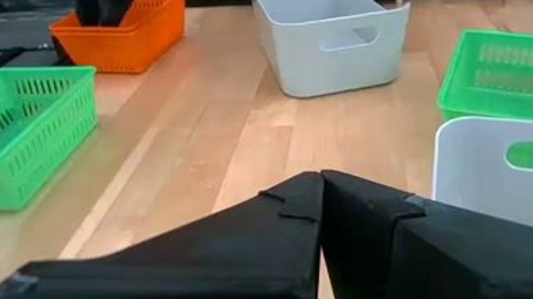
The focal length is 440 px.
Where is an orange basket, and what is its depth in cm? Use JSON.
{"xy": [123, 48], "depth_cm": 51.6}
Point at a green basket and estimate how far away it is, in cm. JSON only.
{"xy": [521, 75], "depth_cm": 41.3}
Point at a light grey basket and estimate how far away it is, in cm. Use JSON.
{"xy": [332, 34], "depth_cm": 42.2}
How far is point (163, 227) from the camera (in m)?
0.316
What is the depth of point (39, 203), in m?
0.349
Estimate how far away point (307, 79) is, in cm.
44.4
